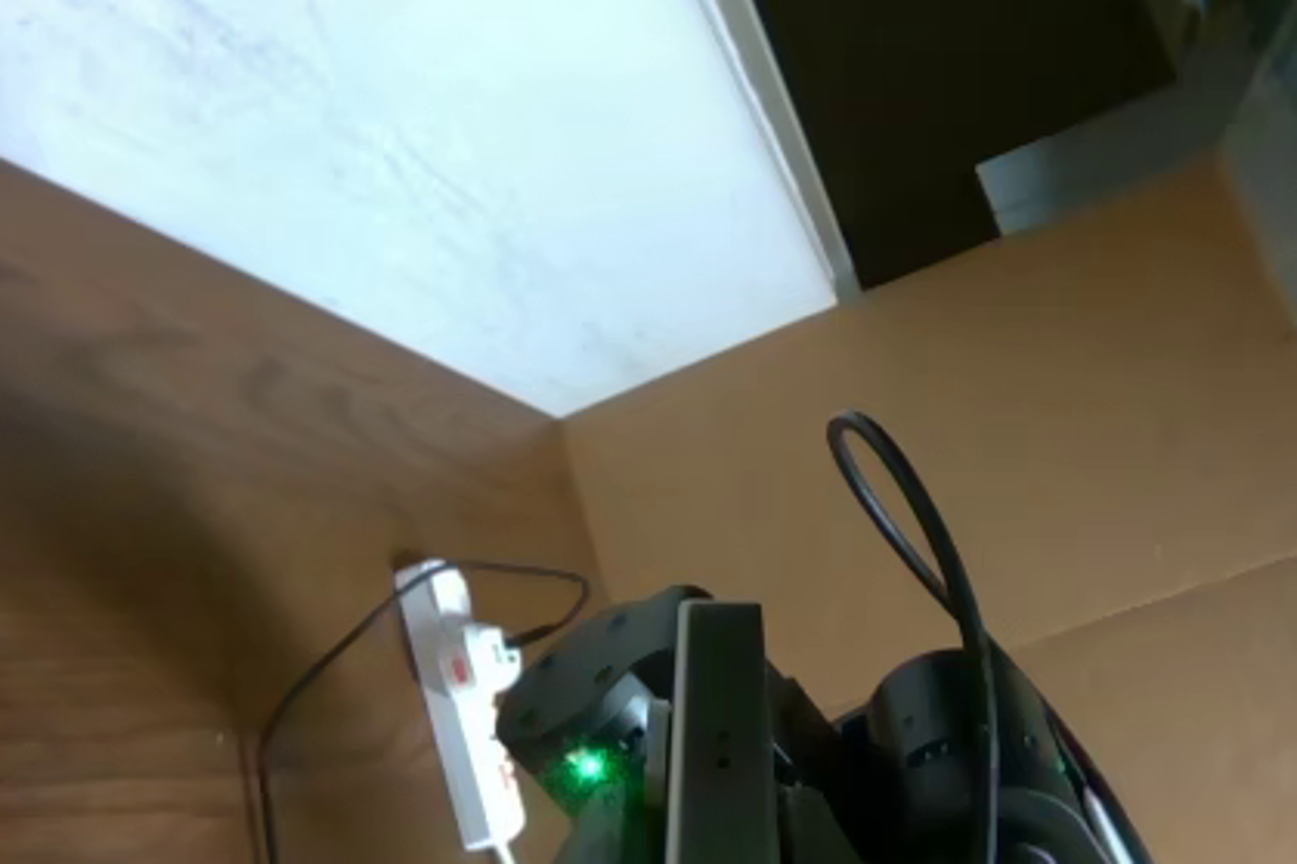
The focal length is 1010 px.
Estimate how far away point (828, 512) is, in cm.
108.1
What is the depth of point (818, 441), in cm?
109.5
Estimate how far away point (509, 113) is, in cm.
61.1
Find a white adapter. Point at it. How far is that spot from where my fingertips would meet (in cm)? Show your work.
Where the fingertips would meet: at (729, 840), depth ~ 9.5 cm
White adapter: at (465, 658), depth ~ 70.7 cm
Forward = object depth - fingertip depth = 70.7 - 9.5 = 61.2 cm
Right of the fingertips ~ -19.1 cm
Down from the fingertips ~ 8.8 cm
Distance = sqrt(forward**2 + right**2 + down**2) = sqrt(61.2**2 + (-19.1)**2 + 8.8**2) = 64.7 cm
